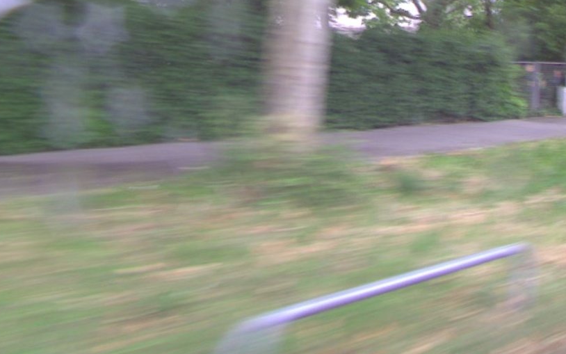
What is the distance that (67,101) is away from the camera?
9052 mm

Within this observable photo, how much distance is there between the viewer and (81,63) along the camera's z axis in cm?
904

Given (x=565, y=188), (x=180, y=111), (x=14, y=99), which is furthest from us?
(x=180, y=111)

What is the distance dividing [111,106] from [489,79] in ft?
29.5

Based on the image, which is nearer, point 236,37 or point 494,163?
point 494,163

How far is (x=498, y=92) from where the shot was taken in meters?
15.1

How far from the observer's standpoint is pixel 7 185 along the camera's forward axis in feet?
21.8

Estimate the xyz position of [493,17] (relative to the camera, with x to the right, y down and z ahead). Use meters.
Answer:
(6.70, -4.84, 21.39)

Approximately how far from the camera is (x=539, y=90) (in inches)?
654

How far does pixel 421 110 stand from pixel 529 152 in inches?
157

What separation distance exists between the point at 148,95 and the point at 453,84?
7.07 metres

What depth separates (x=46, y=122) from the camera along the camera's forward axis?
8825mm

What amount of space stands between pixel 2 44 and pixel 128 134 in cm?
205

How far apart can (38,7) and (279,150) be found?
13.2ft

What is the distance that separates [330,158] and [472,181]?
6.85 ft

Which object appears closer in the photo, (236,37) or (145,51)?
(145,51)

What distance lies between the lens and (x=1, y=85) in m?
8.41

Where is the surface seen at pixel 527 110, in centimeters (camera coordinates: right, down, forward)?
(571, -150, 1597)

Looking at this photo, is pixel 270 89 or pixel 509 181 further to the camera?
pixel 509 181

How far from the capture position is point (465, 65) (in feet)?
47.5

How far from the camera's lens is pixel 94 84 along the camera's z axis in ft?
30.2

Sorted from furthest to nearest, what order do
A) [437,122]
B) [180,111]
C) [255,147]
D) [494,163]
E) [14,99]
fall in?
[437,122]
[180,111]
[494,163]
[14,99]
[255,147]

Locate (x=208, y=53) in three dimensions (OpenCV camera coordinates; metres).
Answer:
(-1.10, -1.75, 10.15)
